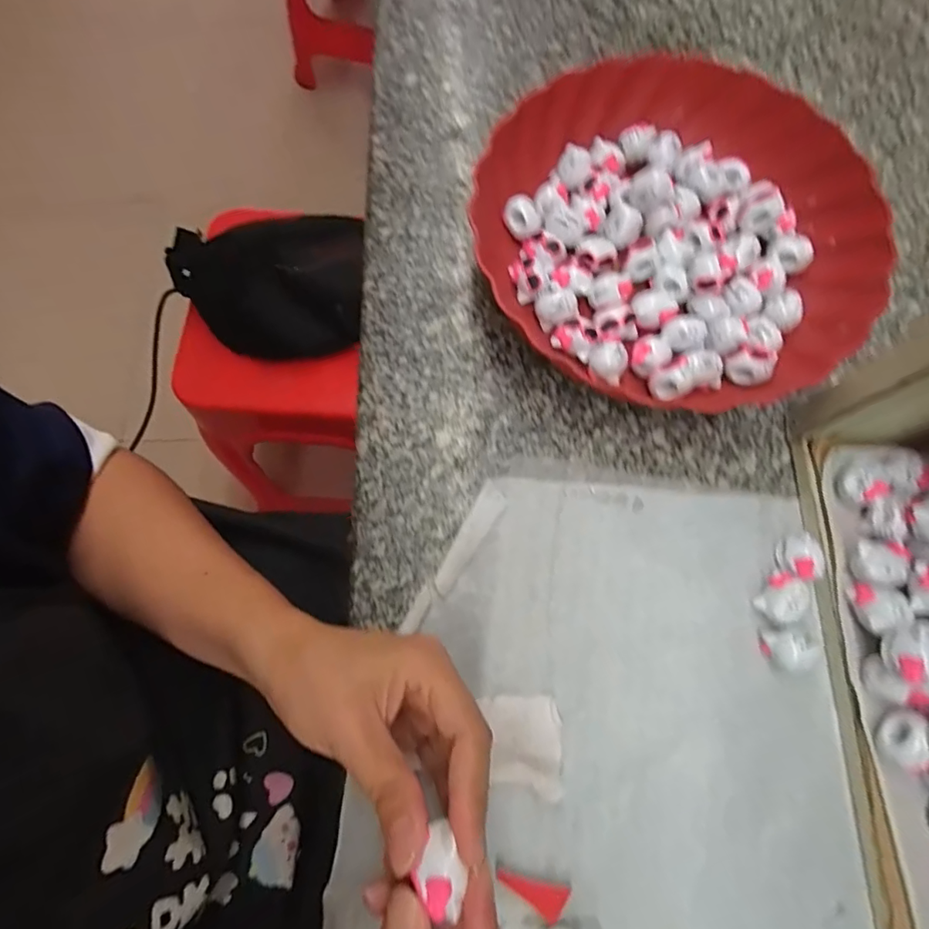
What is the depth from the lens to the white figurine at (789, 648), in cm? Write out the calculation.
Edge pixels: (760, 650), (820, 650)
Actual size across the line of sight ≈ 3.2 cm
Size in the image = 820 − 760 = 60 px
Focal length ≈ 520 px
Distance = focal length × actual size / size in the image = 520 × 3.2 / 60 = 27.7 cm
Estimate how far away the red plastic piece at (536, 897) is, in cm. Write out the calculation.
Edge pixels: (496, 875), (571, 894)
Actual size across the line of sight ≈ 3.7 cm
Size in the image = √((571 − 496)² + (894 − 875)²) = 77 px
Distance = focal length × actual size / size in the image = 520 × 3.7 / 77 = 25.0 cm
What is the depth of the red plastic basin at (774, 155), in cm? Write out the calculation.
Edge pixels: (472, 238), (895, 241)
Actual size across the line of sight ≈ 27.0 cm
Size in the image = √((895 − 472)² + (241 − 238)²) = 423 px
Distance = focal length × actual size / size in the image = 520 × 27.0 / 423 = 33.2 cm
